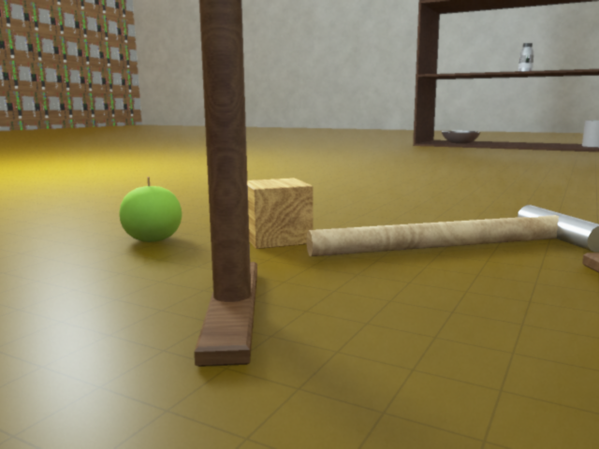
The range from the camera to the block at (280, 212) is 521 millimetres.
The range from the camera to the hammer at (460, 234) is 510 millimetres.
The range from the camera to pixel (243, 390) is 262 millimetres.
